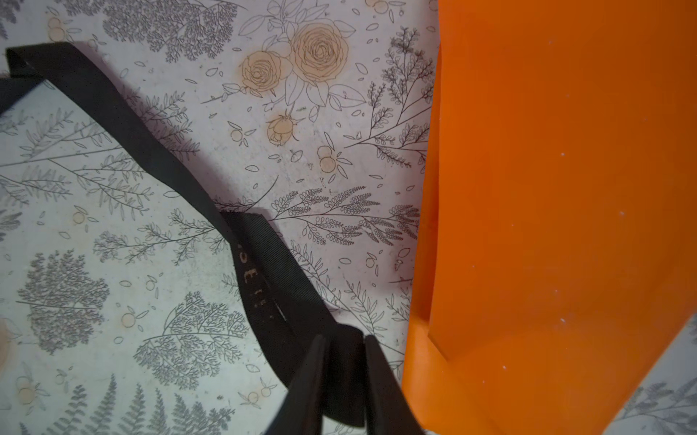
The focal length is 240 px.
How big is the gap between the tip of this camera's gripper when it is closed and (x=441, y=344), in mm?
63

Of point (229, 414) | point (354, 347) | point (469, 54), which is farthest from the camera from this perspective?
point (229, 414)

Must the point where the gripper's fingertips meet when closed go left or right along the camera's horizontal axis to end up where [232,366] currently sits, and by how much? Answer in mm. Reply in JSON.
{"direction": "left", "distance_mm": 73}

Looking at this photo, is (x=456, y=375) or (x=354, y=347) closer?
(x=354, y=347)

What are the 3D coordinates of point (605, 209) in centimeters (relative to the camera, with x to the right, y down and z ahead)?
(14.9, -0.1, 14.0)

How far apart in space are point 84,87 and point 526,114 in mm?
274

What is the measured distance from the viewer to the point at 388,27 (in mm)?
167

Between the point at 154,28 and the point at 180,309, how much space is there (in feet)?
0.588

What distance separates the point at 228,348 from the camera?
161mm

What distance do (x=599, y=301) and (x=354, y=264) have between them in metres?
0.141

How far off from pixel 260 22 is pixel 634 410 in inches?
14.06

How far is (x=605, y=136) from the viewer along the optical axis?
0.466 feet

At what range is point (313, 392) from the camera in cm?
6.7

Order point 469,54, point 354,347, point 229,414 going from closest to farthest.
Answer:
1. point 354,347
2. point 469,54
3. point 229,414

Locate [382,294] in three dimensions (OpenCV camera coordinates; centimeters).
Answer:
(2.5, 5.1, 16.2)

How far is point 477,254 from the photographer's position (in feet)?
0.440

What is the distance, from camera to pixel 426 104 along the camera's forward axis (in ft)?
0.542

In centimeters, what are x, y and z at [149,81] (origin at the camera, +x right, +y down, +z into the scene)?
(-13.2, -8.3, 16.6)

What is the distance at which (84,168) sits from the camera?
0.164 meters

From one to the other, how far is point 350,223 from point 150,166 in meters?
0.137

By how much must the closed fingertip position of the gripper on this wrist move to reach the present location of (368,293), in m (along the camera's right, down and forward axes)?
(0.017, 0.000, 0.068)

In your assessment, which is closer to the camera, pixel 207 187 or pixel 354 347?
pixel 354 347

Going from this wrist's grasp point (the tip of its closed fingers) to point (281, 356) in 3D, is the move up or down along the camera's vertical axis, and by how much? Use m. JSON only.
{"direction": "down", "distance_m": 0.038}

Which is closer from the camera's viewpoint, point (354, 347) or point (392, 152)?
point (354, 347)

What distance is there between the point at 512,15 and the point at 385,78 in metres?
0.079

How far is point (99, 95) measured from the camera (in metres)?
0.156

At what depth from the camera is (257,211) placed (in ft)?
0.536
